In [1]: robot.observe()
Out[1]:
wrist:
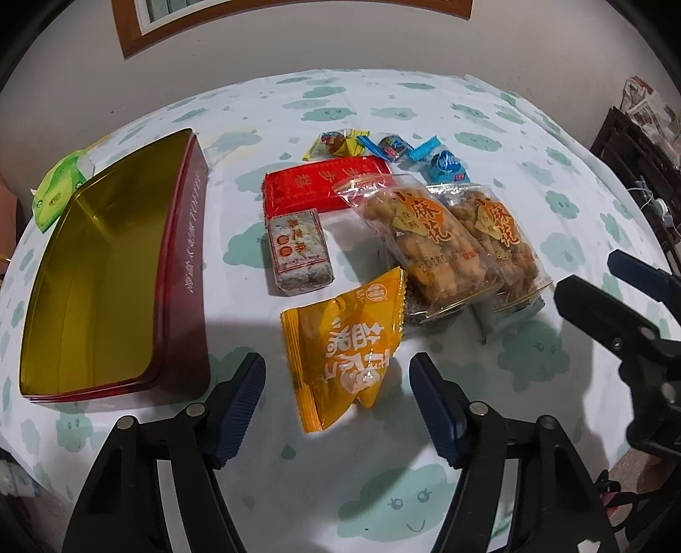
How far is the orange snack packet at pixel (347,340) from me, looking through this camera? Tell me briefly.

The camera is 10.6 centimetres from the orange snack packet at pixel (347,340).

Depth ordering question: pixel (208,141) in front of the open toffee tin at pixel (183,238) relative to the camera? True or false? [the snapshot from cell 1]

False

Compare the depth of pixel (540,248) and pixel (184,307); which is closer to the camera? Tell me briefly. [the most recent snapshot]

Pixel (184,307) sits closer.

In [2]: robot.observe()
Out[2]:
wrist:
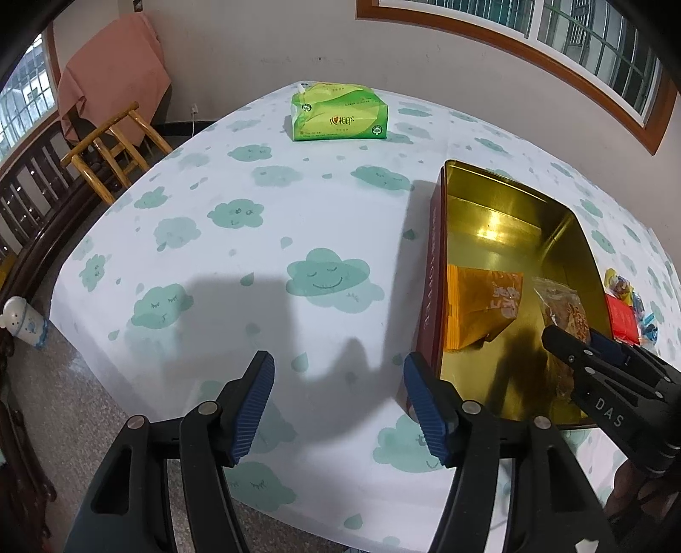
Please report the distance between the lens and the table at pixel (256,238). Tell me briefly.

I'd say 22.9 centimetres.

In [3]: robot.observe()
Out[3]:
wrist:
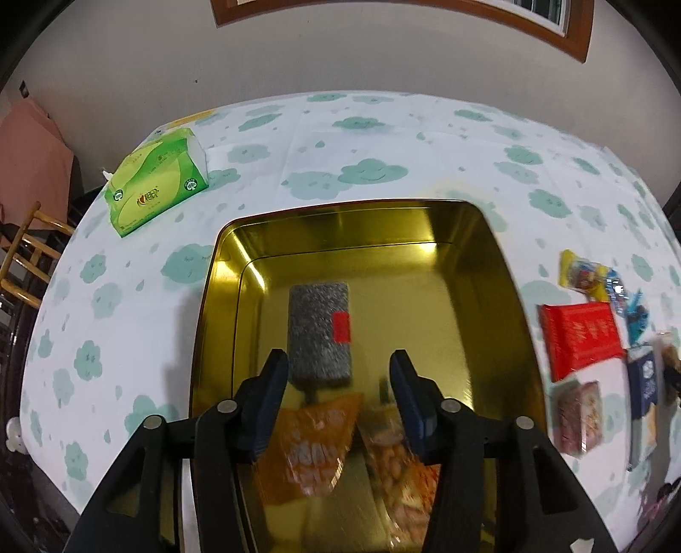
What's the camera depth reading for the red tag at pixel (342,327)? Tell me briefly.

Approximately 14.4 centimetres.

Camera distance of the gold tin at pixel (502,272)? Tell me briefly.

Roughly 13.2 centimetres.

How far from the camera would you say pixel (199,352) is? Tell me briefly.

Roughly 12.0 centimetres.

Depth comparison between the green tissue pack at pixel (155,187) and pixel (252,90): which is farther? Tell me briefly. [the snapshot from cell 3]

Looks like pixel (252,90).

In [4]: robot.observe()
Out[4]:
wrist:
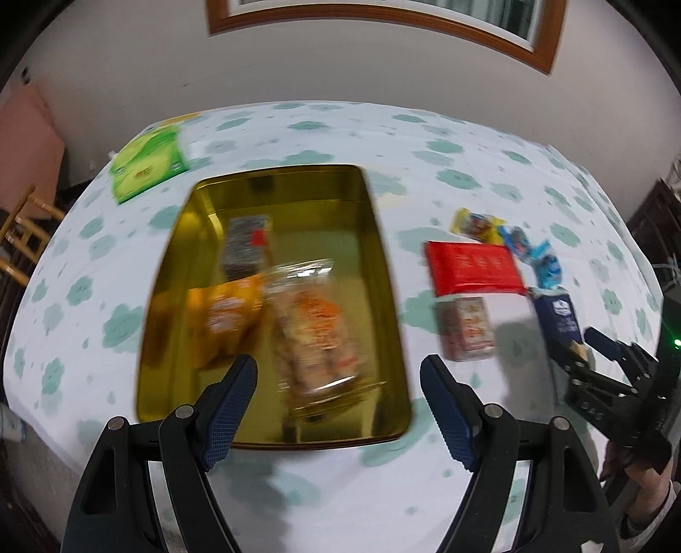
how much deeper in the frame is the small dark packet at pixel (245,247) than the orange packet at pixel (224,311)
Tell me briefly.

3.9 centimetres behind.

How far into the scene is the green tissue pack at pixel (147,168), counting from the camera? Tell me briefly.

27.7 centimetres or so.

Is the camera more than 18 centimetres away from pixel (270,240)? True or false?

True

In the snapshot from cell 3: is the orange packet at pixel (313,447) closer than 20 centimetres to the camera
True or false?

True

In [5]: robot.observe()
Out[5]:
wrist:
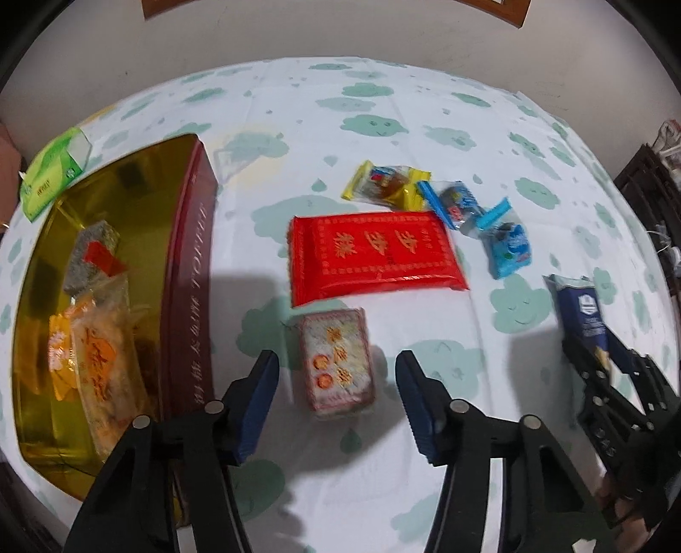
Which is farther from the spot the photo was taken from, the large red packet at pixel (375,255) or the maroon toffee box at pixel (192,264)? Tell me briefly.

The farther one is the large red packet.

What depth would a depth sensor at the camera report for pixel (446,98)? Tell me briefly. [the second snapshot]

I'd say 86.2 centimetres.

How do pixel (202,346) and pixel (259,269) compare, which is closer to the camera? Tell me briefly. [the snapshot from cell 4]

The nearer one is pixel (202,346).

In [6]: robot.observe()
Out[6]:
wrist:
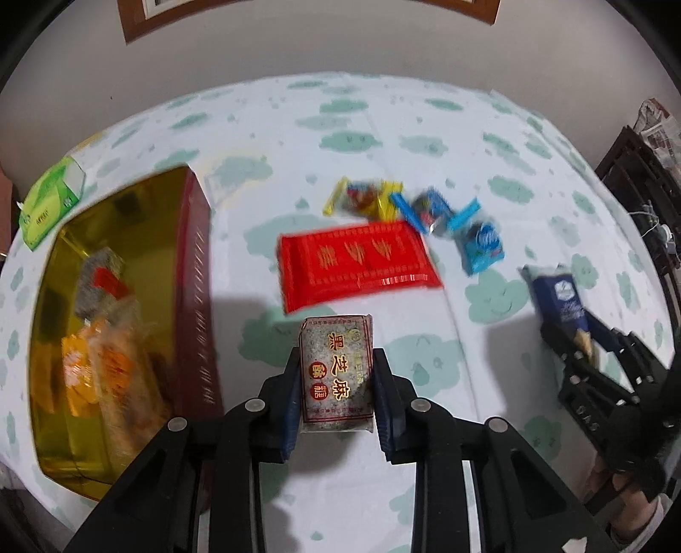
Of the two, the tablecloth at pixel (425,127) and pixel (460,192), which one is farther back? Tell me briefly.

The tablecloth at pixel (425,127).

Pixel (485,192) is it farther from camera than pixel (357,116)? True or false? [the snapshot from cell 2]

False

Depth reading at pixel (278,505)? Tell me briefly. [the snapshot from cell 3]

11.6 centimetres.

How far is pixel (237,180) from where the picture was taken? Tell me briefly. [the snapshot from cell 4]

I'd estimate 23.5 centimetres.

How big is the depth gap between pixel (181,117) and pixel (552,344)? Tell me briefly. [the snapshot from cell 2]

140.2 centimetres behind.

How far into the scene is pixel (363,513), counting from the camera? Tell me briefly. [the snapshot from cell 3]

It's about 11.4 centimetres away.

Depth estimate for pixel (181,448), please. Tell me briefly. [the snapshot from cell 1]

Around 5.2 centimetres.

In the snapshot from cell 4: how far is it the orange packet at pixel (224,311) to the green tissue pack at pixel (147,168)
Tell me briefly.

I get 29.6 centimetres.

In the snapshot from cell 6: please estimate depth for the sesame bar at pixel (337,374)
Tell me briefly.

Approximately 10.4 centimetres.

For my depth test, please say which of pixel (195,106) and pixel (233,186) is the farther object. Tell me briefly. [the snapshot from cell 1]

pixel (195,106)

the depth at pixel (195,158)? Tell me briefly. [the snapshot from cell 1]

It's 18.7 centimetres away.

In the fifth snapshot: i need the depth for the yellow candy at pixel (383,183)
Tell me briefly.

It's 16.8 centimetres away.

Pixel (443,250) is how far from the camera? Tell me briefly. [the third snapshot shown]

Looks like 19.3 centimetres.

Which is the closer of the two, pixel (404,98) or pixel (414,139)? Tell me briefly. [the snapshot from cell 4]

Pixel (414,139) is nearer the lens.

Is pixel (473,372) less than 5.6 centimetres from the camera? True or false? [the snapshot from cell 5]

False

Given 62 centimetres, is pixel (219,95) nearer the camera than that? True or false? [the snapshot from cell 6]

True

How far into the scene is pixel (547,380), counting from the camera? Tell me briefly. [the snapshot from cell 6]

It's roughly 14.9 centimetres from the lens.

